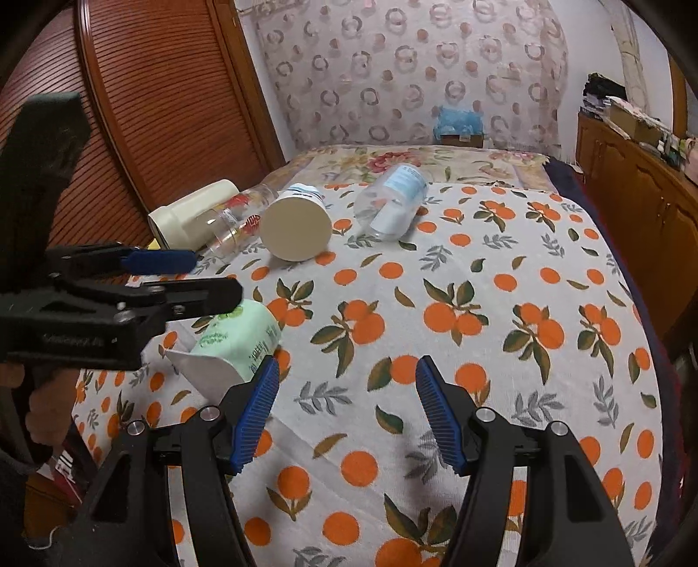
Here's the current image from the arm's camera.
Which of the surface at (324, 135) and the surface at (477, 300) is at the greater distance from the camera?
=> The surface at (324, 135).
Measured from the camera, is the surface at (358, 427) farther than the surface at (365, 267)? Answer yes or no.
=> No.
Find the distance between the surface at (336, 271) and the camera. Write numbers in words.
=> Two hundred fifty-two millimetres.
Work out whether the surface at (515, 253) or the surface at (296, 431) is the more distant one.
=> The surface at (515, 253).
What's the 3D distance the surface at (296, 431) to the surface at (365, 267)? Write numbers in words.
=> One hundred fifty-five millimetres.
